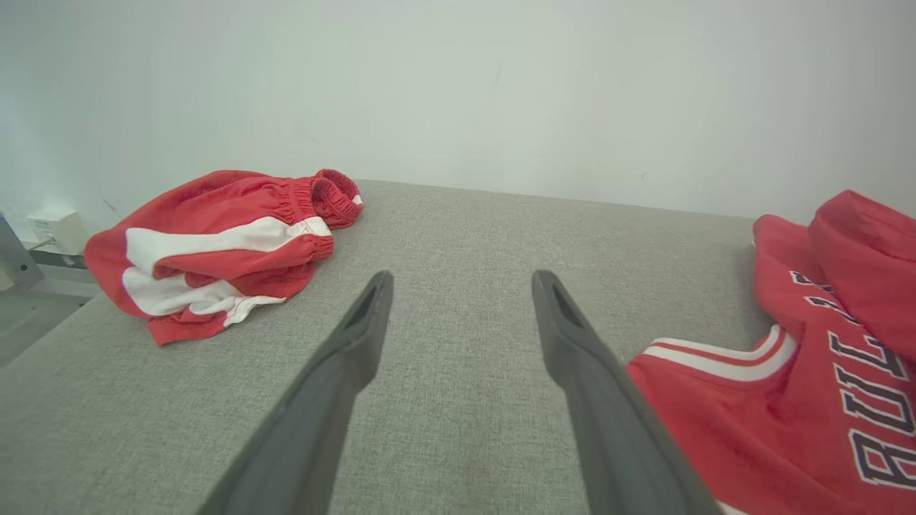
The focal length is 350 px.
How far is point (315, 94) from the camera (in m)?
0.55
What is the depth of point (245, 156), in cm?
60.6
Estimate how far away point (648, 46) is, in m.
0.49
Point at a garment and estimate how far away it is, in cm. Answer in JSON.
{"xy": [211, 254], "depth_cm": 21.0}
